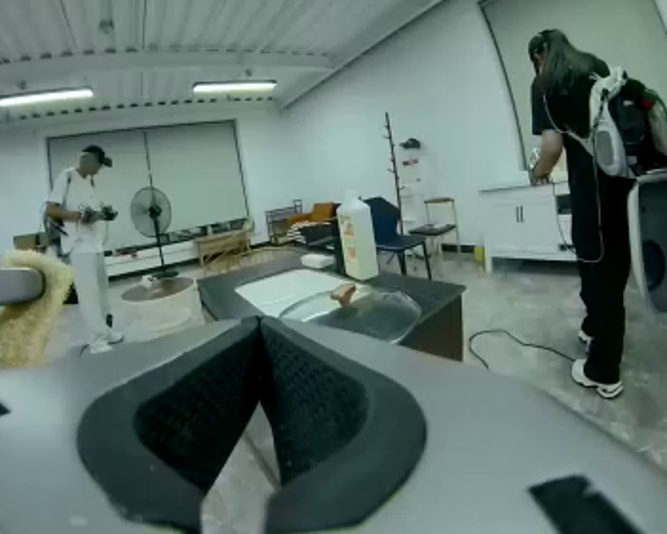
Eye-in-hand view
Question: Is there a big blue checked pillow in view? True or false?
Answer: False.

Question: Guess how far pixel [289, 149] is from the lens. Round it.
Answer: 5.3 m.

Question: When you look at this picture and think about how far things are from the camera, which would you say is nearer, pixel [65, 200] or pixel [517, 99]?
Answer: Pixel [65, 200].

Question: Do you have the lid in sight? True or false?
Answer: True.

